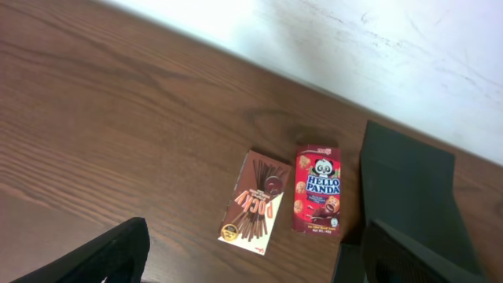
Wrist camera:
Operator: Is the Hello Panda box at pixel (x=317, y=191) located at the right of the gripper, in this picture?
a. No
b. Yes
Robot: b
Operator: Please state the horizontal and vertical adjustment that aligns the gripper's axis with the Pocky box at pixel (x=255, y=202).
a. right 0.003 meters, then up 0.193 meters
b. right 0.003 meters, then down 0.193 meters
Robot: b
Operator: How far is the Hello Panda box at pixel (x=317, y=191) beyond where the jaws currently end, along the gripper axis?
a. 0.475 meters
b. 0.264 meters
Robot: b
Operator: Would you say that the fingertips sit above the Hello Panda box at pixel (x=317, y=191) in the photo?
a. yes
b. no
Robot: b
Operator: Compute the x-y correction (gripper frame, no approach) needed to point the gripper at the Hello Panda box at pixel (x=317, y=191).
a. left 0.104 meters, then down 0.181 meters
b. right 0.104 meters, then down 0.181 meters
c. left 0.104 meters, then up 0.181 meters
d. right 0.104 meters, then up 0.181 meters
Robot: b
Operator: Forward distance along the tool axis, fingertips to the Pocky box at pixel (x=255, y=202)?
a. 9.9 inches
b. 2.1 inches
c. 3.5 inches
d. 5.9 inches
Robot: a
